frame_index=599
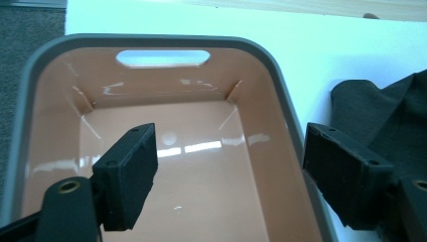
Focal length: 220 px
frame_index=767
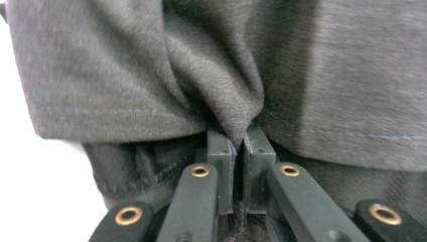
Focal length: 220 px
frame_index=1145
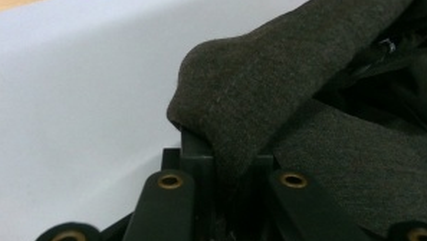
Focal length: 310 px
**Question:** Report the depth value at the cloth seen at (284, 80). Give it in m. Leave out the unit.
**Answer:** 0.089

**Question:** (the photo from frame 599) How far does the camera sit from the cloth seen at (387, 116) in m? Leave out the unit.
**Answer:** 0.246

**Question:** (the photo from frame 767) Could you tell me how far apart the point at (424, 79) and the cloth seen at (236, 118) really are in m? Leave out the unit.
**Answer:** 0.069

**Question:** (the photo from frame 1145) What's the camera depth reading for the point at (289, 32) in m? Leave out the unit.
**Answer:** 0.098

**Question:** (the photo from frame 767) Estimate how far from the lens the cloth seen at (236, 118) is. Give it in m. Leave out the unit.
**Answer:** 0.085

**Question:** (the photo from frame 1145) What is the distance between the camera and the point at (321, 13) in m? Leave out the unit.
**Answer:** 0.101

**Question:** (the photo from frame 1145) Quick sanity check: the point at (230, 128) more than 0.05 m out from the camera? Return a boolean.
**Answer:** true

